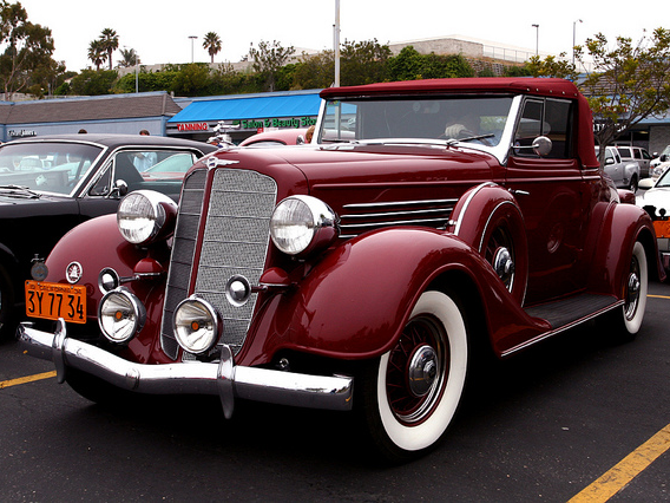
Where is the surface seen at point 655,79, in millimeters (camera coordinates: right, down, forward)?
(10039, -5380, 22072)

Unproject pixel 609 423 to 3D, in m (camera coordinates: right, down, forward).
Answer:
(1.44, 0.90, 3.69)

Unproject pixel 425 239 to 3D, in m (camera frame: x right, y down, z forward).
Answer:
(0.40, -0.05, 3.13)

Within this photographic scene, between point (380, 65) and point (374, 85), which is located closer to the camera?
point (374, 85)

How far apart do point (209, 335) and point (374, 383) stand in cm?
71

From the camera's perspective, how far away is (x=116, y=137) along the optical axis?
6430 mm

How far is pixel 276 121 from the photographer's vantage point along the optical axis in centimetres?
3422

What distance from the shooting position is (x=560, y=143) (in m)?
5.04

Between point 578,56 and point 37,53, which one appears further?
point 37,53

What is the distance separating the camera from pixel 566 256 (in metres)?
4.95

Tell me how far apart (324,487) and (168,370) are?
81 centimetres

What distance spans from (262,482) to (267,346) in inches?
22.4

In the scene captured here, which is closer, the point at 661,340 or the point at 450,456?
the point at 450,456

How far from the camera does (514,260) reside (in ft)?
14.0

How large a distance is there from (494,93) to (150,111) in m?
39.6

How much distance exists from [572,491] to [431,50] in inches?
2621

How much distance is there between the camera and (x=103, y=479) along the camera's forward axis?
299 cm

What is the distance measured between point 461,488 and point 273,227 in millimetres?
1347

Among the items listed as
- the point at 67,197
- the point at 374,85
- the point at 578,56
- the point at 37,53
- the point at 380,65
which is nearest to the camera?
the point at 374,85

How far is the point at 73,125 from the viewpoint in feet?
144

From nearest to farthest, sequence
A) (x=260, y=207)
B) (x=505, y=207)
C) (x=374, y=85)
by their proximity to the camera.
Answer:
(x=260, y=207), (x=505, y=207), (x=374, y=85)

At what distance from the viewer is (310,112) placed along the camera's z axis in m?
32.6

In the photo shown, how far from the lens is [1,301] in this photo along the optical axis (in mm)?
5385
